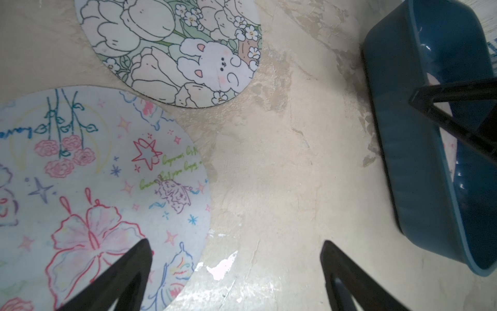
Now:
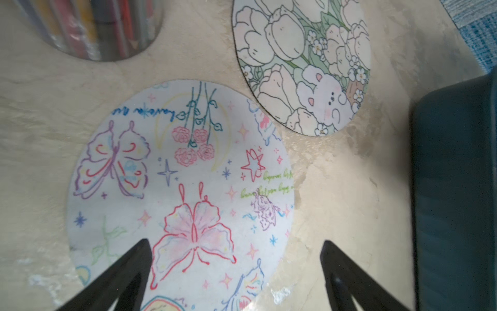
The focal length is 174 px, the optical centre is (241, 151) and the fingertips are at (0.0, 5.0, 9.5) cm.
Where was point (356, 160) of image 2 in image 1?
[271, 115]
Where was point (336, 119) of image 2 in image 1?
[233, 82]
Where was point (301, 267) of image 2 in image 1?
[237, 236]
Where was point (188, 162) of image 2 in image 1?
[64, 173]
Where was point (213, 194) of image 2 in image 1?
[106, 195]
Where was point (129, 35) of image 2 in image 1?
out of view
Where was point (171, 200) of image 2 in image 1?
[54, 216]
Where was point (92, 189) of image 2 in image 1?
out of view
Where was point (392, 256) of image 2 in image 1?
[340, 194]
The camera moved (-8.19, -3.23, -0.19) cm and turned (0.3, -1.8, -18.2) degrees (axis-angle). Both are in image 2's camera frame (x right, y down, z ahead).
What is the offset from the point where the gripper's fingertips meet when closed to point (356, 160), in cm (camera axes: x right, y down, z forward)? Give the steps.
Match in image 1: (271, 115)
Lens distortion: small
Without the rotation = (271, 115) rotated by (-0.3, 1.8, 18.2) degrees = (286, 128)
Disparity in x = 286 − 356 = -70 px
Pixels from centre = 286 − 241 = 45 px
Depth = (focal length × move right − pixels from centre × move ahead) ÷ disparity = (174 × (-8.19) − 45 × (-0.19)) ÷ (-70) = (-1425.06 − (-8.55)) ÷ (-70) = -1416.51 ÷ (-70) = 20.2 cm
Right of the camera = (x − centre x) × depth ÷ focal length = (356 − 241) × 20.2 ÷ 174 = 13.4 cm
Down from the camera = (y − centre y) × depth ÷ focal length = (160 − 151) × 20.2 ÷ 174 = 1.0 cm
From the fingertips = (right, down, depth) − fingertips = (13.4, 1.0, 20.2) − (0.0, 5.0, 9.5) = (13.4, -4.0, 10.7) cm
Between the fingers? no
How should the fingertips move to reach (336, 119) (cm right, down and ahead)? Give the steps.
Match in image 1: (233, 82)
Lens distortion: small
Without the rotation = (233, 82) rotated by (-0.3, 1.8, 18.2) degrees = (260, 85)
Disparity in x = 260 − 336 = -76 px
Pixels from centre = 260 − 241 = 19 px
Depth = (focal length × move right − pixels from centre × move ahead) ÷ disparity = (174 × (-8.19) − 19 × (-0.19)) ÷ (-76) = (-1425.06 − (-3.61)) ÷ (-76) = -1421.45 ÷ (-76) = 18.7 cm
Right of the camera ≈ 10.2 cm
Down from the camera ≈ -3.2 cm
From the fingertips = (right, down, depth) − fingertips = (10.2, -3.2, 18.7) − (0.0, 5.0, 9.5) = (10.2, -8.2, 9.2) cm
Between the fingers? no
